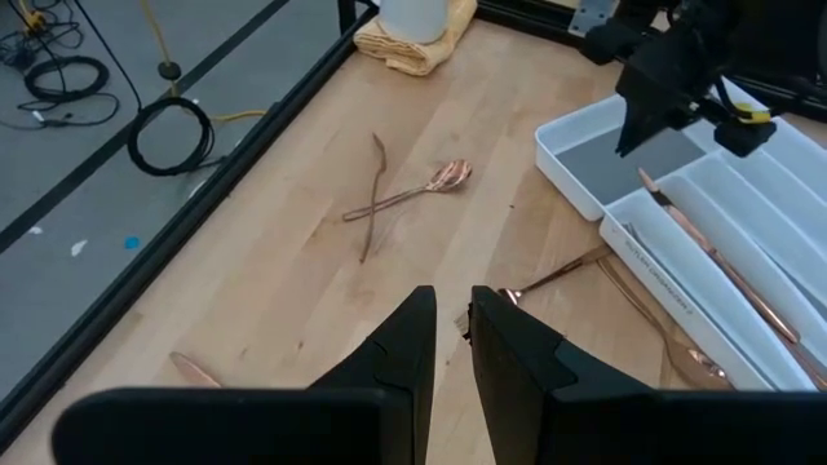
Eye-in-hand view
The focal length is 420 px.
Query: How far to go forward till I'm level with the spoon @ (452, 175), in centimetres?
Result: about 39.1 centimetres
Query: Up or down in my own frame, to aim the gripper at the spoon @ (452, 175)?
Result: down
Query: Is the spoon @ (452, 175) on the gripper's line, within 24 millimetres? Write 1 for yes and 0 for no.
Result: 0
